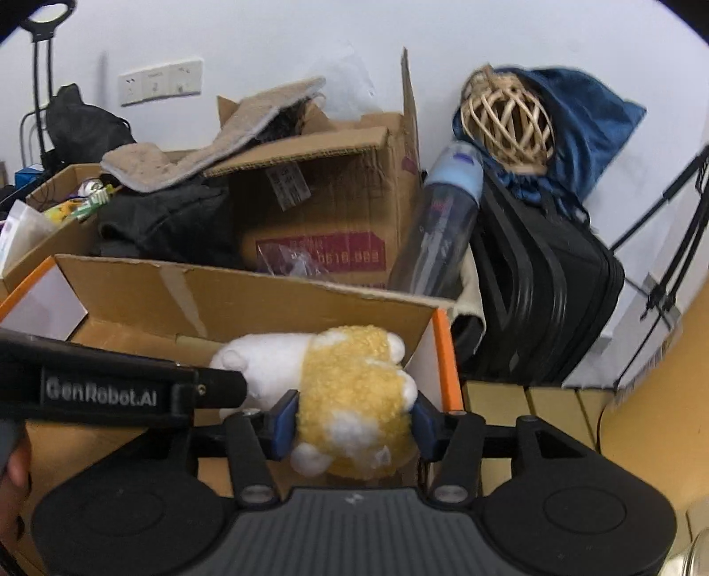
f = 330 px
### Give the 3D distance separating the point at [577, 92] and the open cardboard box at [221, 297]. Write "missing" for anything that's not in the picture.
656 millimetres

